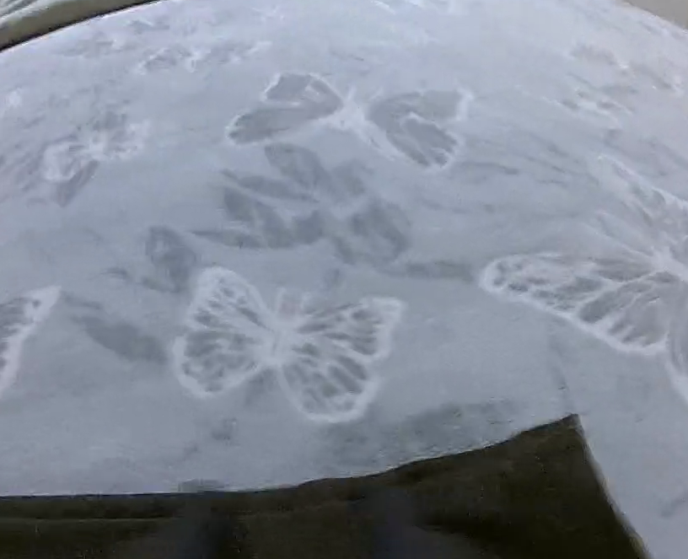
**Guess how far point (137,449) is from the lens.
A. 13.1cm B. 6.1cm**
A

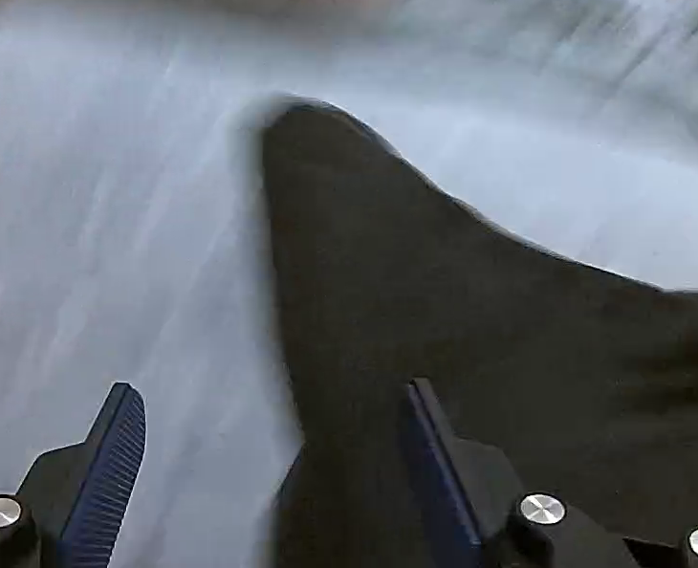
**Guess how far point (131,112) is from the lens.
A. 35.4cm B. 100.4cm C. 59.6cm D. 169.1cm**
C

